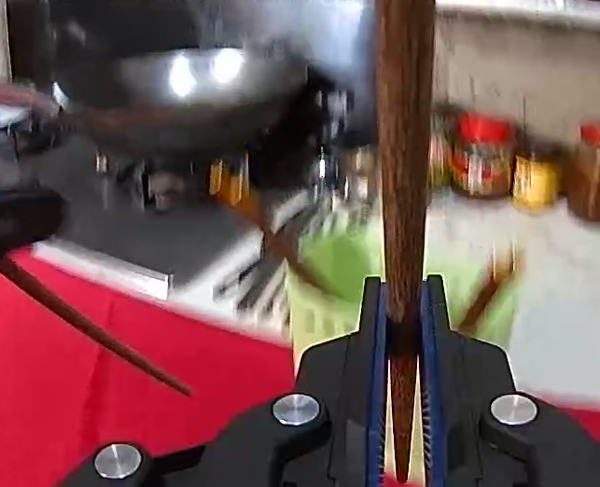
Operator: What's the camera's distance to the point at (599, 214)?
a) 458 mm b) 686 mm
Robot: b
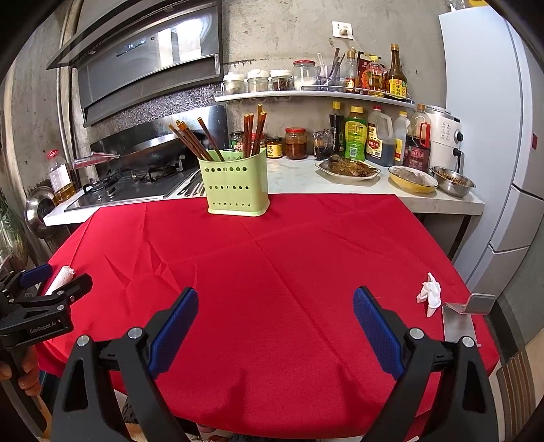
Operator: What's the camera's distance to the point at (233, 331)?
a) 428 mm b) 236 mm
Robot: b
